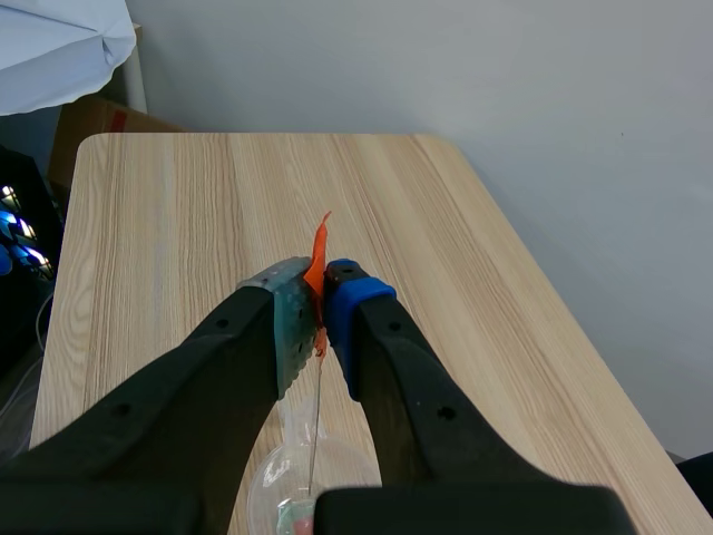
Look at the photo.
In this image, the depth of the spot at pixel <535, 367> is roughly 51 centimetres.
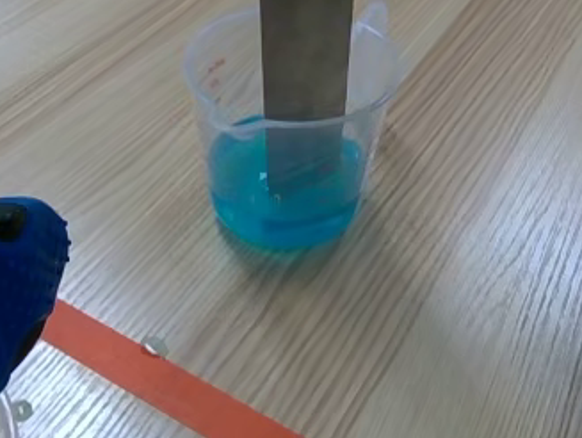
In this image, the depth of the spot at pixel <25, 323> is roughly 10 centimetres.
